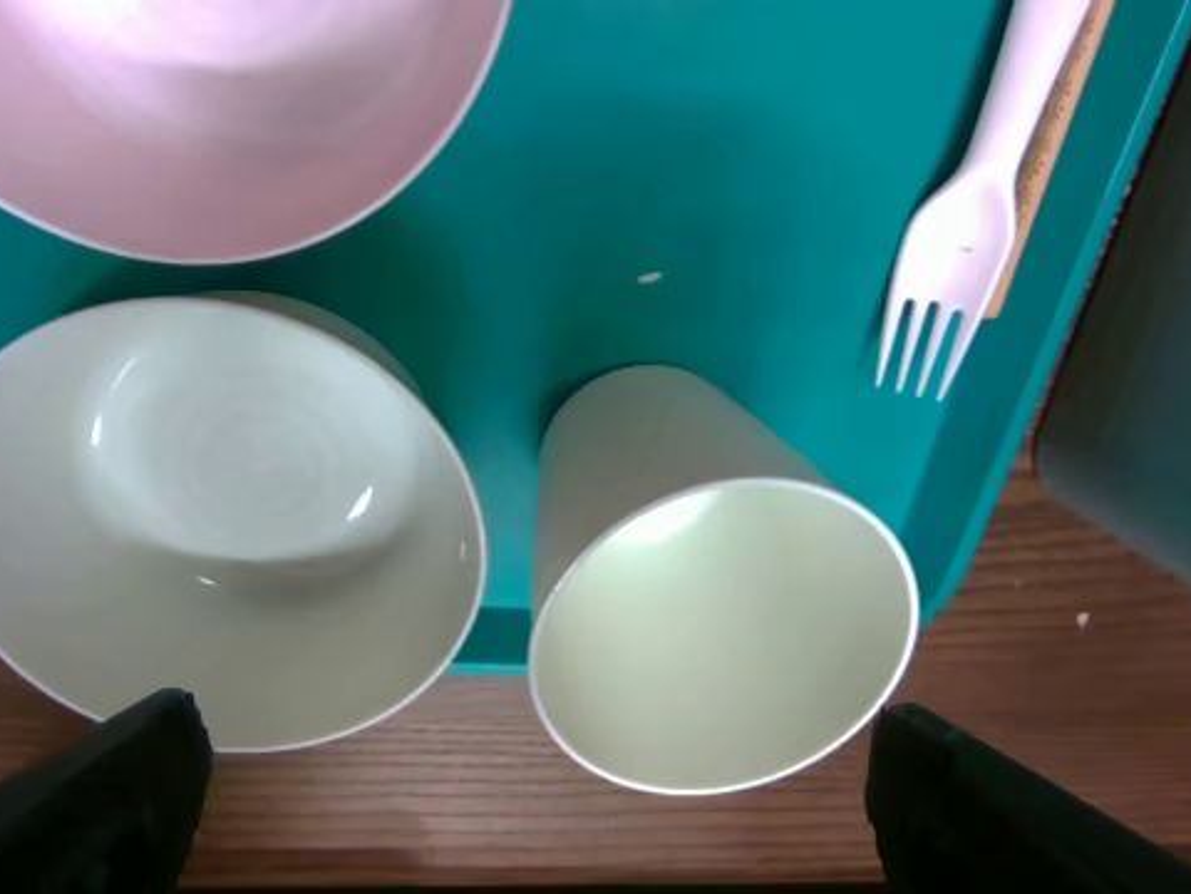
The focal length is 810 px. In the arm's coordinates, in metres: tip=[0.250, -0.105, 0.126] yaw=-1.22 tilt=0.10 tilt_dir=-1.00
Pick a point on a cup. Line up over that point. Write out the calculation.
Cup: at (728, 592)
Going straight down, the gripper lands at: (492, 367)
Gap right in the image ≈ 0.058 m
Gap up in the image ≈ -0.048 m
Image right, in the arm's axes = (cos(yaw), sin(yaw)) = (cos(-1.22), sin(-1.22)) = (0.344, -0.939)
Image up, in the arm's axes = (-sin(yaw), cos(yaw)) = (0.939, 0.344)
Move = gap right × image right + gap up × image up = 0.058 × (0.344, -0.939) + (-0.048) × (0.939, 0.344) = (-0.025, -0.071) m
Goal = tip + move = (0.250, -0.105) + (-0.025, -0.071) = (0.225, -0.176) m
Distance to move = √((-0.025)² + (-0.071)²) = 0.075 m
Already lined up (within 0.02 m)? 0.075 ≥ 0.02, so no
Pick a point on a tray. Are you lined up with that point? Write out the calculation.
Tray: at (705, 145)
Going straight down, the gripper lands at: (492, 367)
Gap right in the image ≈ 0.053 m
Gap up in the image ≈ 0.056 m
Image right, in the arm's axes = (cos(yaw), sin(yaw)) = (cos(-1.22), sin(-1.22)) = (0.344, -0.939)
Image up, in the arm's axes = (-sin(yaw), cos(yaw)) = (0.939, 0.344)
Move = gap right × image right + gap up × image up = 0.053 × (0.344, -0.939) + 0.056 × (0.939, 0.344) = (0.071, -0.031) m
Goal = tip + move = (0.250, -0.105) + (0.071, -0.031) = (0.321, -0.136) m
Distance to move = √(0.071² + (-0.031)²) = 0.077 m
Lined up (within 0.02 m)? 0.077 ≥ 0.02, so no
